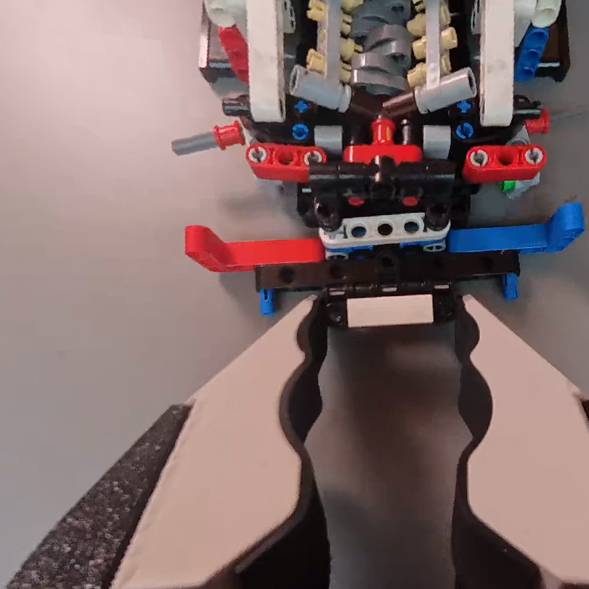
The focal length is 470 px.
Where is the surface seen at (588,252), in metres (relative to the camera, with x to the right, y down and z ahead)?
(0.102, -0.014, 0.146)

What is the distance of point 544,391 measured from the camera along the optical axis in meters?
0.086

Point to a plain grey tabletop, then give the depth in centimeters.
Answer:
[23,98], 20.3 centimeters

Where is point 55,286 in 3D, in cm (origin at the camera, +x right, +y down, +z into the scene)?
(-7.7, 0.0, 18.2)

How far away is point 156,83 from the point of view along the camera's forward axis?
7.67 inches

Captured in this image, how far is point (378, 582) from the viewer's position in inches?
5.30

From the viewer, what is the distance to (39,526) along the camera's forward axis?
162 millimetres

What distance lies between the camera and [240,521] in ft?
0.230

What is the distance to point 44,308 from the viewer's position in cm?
18.1

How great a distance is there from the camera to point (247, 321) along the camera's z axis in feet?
0.544

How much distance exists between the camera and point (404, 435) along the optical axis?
14.4cm
